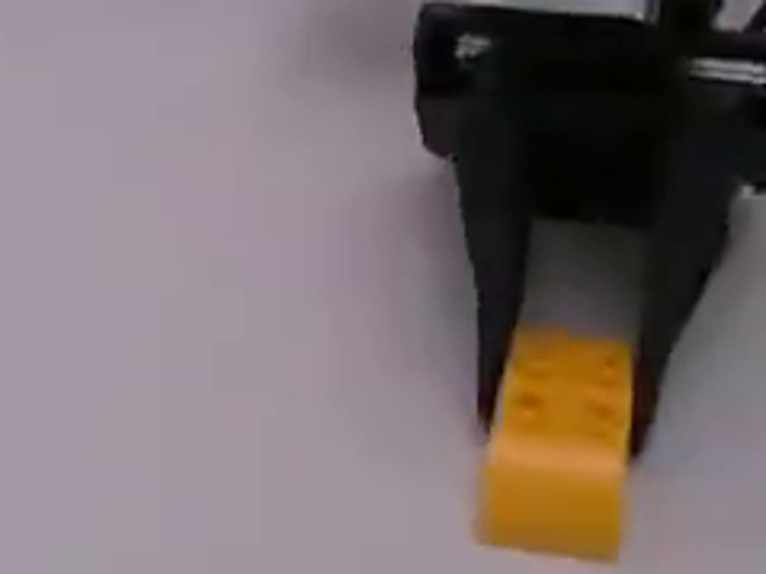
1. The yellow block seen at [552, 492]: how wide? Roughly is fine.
3cm
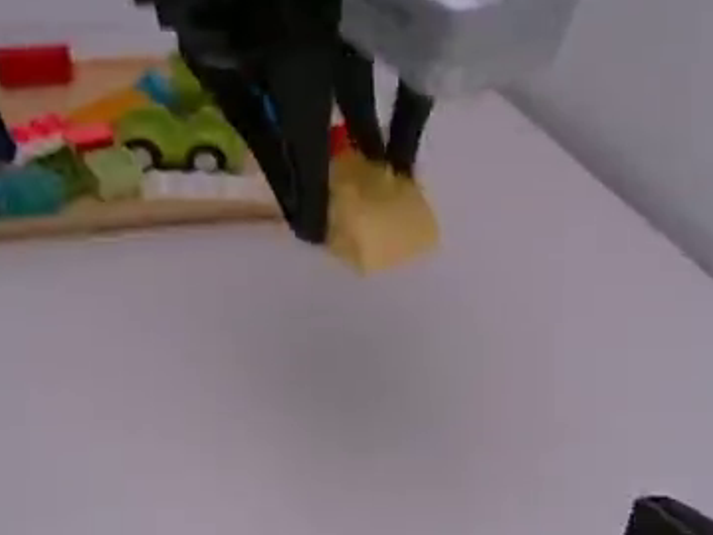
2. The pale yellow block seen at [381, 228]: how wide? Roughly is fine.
4cm
